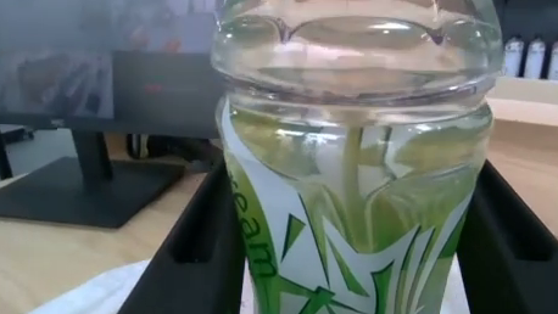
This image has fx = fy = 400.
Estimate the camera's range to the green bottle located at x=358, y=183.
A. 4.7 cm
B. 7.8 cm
B
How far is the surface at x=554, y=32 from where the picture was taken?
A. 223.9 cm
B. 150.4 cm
B
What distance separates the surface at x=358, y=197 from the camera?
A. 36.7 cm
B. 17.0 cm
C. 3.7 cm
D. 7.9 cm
D
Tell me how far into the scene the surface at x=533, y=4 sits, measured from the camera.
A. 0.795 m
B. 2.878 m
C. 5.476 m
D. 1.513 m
D
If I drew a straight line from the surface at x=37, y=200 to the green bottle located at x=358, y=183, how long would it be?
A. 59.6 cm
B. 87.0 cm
A
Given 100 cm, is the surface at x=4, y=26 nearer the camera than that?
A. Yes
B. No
A
